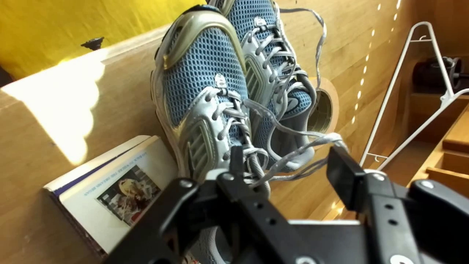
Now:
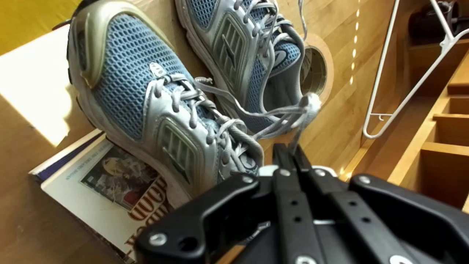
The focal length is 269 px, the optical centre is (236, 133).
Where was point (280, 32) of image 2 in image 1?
[296, 80]
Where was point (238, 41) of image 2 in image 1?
[255, 83]
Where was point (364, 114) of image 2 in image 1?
[361, 153]
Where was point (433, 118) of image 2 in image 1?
[426, 171]
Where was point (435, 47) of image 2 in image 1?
[435, 97]
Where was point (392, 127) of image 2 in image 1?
[386, 170]
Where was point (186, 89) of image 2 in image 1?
moved
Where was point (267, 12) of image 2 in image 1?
[285, 60]
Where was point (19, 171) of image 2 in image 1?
[34, 184]
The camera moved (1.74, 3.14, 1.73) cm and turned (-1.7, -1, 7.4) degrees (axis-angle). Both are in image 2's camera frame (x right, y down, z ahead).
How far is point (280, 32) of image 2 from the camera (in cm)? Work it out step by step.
Same point in image 1: (296, 80)
Lens distortion: small
With the camera's turn undone = (296, 80) rotated by (1.7, 1, -7.4) degrees = (293, 64)
Disparity in y = 64 - 32 = 32 px
Pixels from centre = 64 - 133 = -69 px
Depth = (focal length * move down - pixels from centre * move ahead) / disparity = (269 * 3.14 - (-69) * 1.73) / 32 = (844.66 - (-119.37)) / 32 = 964.03 / 32 = 30.1 cm
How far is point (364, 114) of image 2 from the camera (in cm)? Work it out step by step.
Same point in image 1: (361, 153)
Lens distortion: small
With the camera's turn undone = (361, 153) rotated by (1.7, 1, -7.4) degrees = (368, 128)
Disparity in y = 128 - 114 = 14 px
Pixels from centre = 128 - 133 = -5 px
Depth = (focal length * move down - pixels from centre * move ahead) / disparity = (269 * 3.14 - (-5) * 1.73) / 14 = (844.66 - (-8.65)) / 14 = 853.31 / 14 = 61.0 cm
